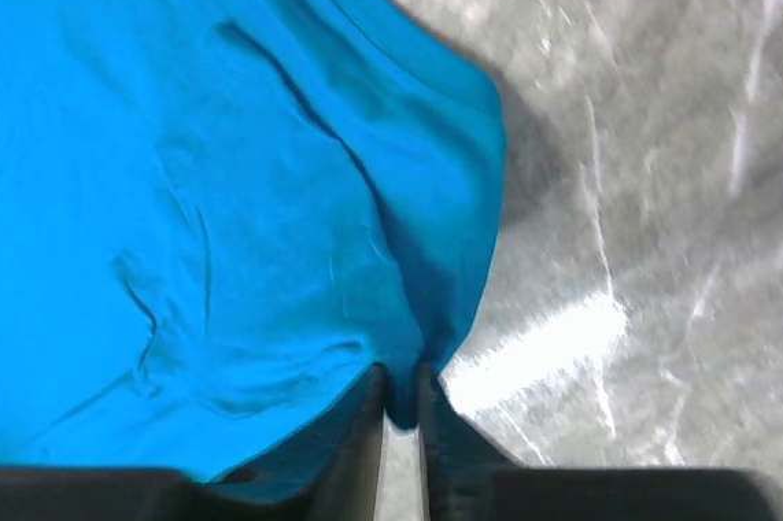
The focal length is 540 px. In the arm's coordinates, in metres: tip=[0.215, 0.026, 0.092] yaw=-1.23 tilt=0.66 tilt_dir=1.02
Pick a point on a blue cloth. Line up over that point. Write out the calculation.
Blue cloth: pixel (236, 183)
Where the gripper would land: (500, 285)
Offset right in the picture ≈ -0.125 m
Offset up in the picture ≈ 0.035 m
Picture right, in the arm's axes = (cos(yaw), sin(yaw)) = (cos(-1.23), sin(-1.23)) = (0.334, -0.942)
Picture up, in the arm's axes = (-sin(yaw), cos(yaw)) = (0.942, 0.334)
Move = offset right × picture right + offset up × picture up = -0.125 × (0.334, -0.942) + 0.035 × (0.942, 0.334) = (-0.009, 0.129) m
New position = tip + move = (0.215, 0.026) + (-0.009, 0.129) = (0.206, 0.155) m
Length of the move = √((-0.009)² + 0.129²) = 0.129 m
Lined up before the move (within 0.02 m)? 0.129 ≥ 0.02, so no
